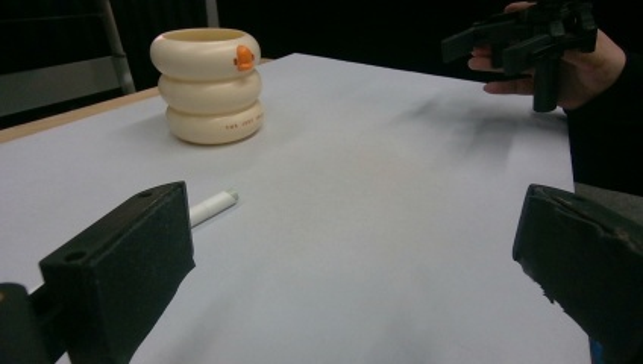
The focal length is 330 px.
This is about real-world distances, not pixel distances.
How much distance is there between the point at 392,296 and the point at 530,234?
12.0 centimetres

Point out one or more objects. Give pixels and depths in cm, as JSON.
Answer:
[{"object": "stick", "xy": [213, 207], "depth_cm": 24.1}, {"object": "pot", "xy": [207, 85], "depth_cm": 30.6}]

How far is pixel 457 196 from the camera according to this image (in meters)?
0.279

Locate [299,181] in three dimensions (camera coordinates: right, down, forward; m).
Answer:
(-0.019, -0.001, 0.290)

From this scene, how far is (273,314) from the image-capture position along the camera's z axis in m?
0.179

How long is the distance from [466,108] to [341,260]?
1.130ft

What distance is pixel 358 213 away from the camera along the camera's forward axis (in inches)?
10.07

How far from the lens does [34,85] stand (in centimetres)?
147.5

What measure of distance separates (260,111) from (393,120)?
6.54 inches

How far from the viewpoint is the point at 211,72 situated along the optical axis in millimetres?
298

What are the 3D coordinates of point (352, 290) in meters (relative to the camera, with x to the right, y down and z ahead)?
(0.018, 0.064, 0.194)

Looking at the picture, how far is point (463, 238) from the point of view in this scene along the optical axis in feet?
0.769

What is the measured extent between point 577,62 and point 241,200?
0.376 metres

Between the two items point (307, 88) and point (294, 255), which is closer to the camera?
point (294, 255)

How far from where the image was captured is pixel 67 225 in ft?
0.771

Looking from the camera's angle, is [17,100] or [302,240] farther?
[17,100]

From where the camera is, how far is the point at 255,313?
0.179 m

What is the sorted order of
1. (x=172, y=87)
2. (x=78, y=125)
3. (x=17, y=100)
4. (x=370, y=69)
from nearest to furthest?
(x=172, y=87), (x=78, y=125), (x=370, y=69), (x=17, y=100)
